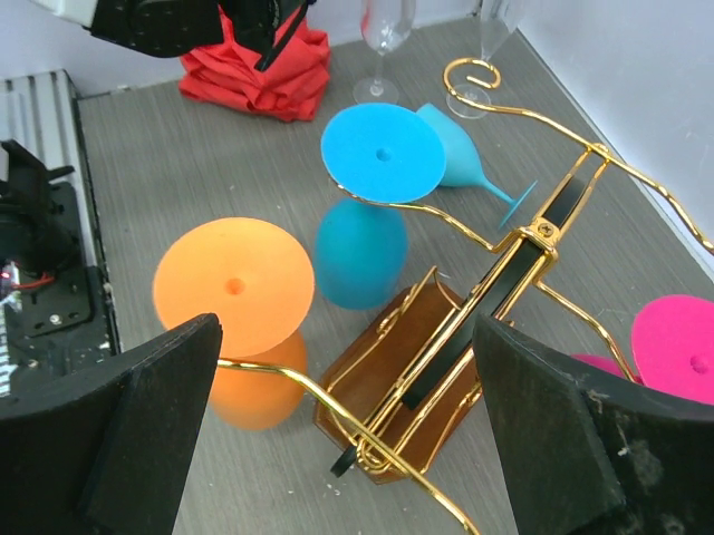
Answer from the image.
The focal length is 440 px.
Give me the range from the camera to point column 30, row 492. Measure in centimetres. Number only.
6.4
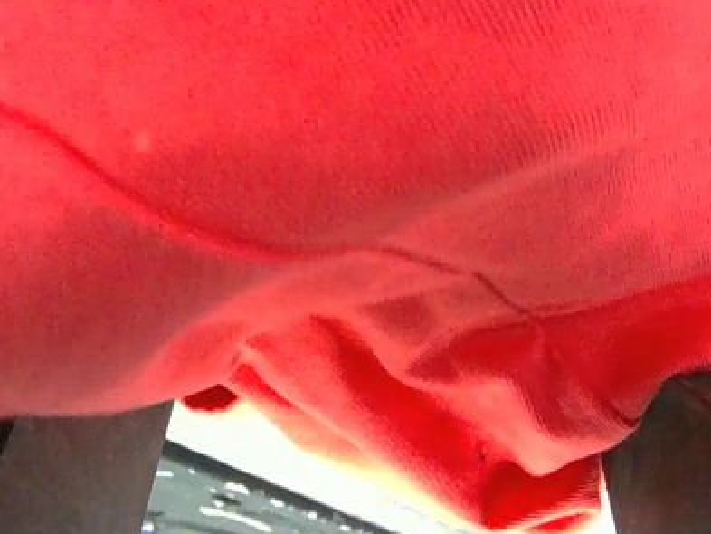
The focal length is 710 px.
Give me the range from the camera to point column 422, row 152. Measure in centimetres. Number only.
8.3
